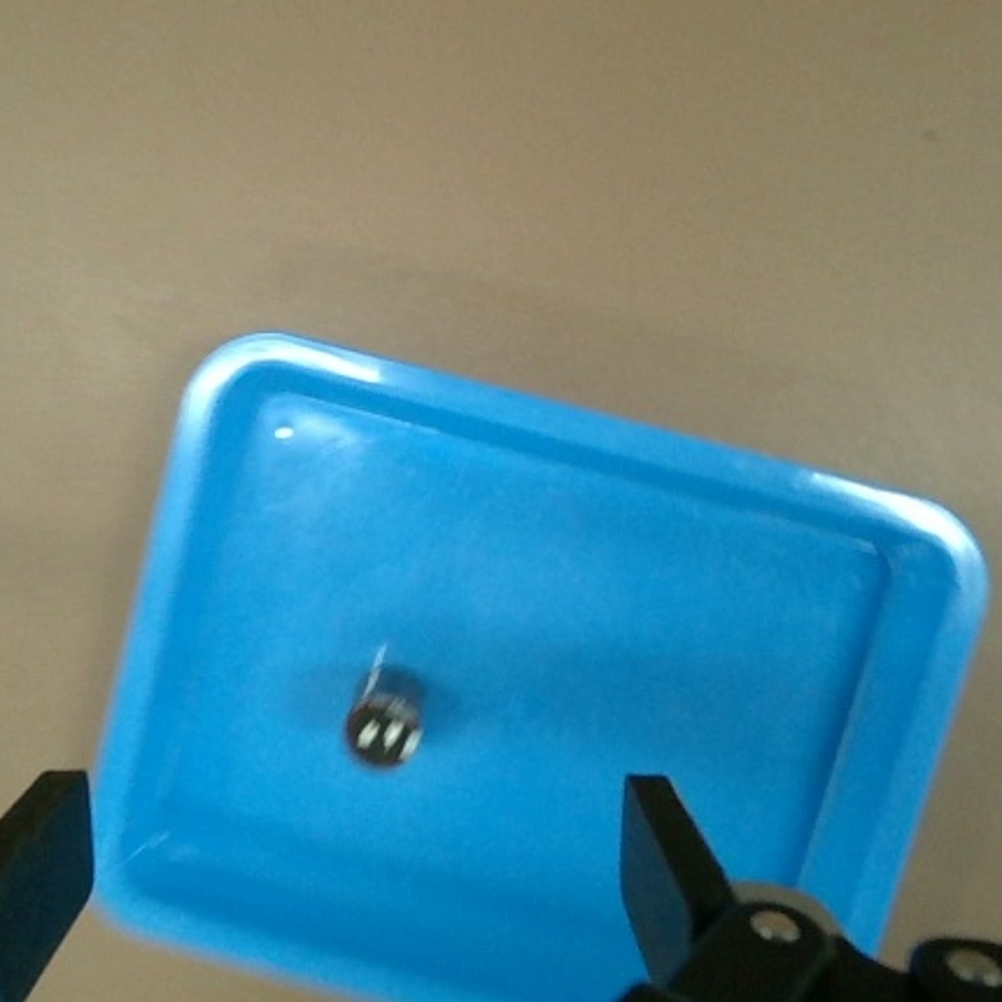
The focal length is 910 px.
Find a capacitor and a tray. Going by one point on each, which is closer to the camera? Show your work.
Capacitor: at (387, 718), depth ≈ 35.2 cm
Tray: at (639, 590), depth ≈ 39.1 cm
Comparison: 35.2 < 39.1
Answer: capacitor
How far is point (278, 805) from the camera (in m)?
0.404
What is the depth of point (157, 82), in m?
0.381
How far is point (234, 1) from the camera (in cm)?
37.8
